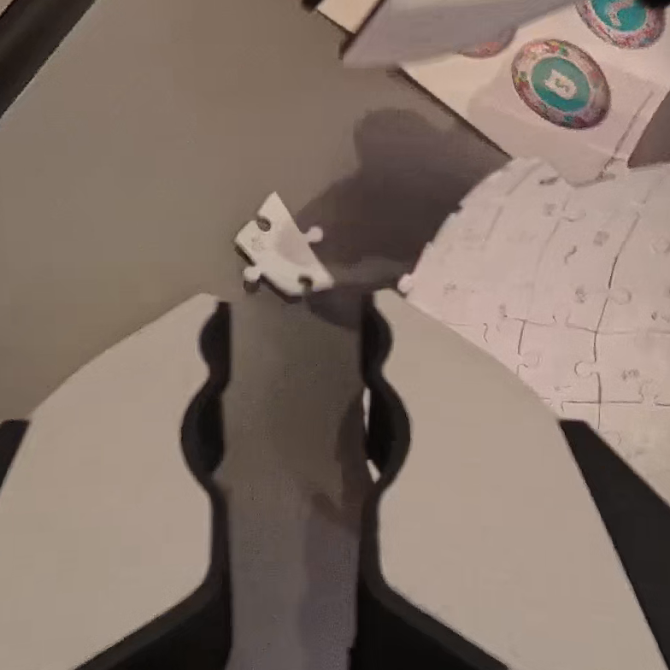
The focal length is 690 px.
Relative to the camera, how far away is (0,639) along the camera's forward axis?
64 mm

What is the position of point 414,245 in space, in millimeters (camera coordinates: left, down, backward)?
(-29, -33, -262)

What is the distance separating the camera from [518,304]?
0.777ft

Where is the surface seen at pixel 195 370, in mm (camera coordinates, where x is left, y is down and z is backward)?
(21, 5, -102)

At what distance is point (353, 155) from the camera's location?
0.875ft

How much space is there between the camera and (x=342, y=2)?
285 mm

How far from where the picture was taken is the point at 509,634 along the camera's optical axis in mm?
67

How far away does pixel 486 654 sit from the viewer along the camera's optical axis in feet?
0.21

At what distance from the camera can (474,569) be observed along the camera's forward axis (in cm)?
7.3

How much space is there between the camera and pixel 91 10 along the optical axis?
25.6 centimetres

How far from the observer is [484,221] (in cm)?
20.6
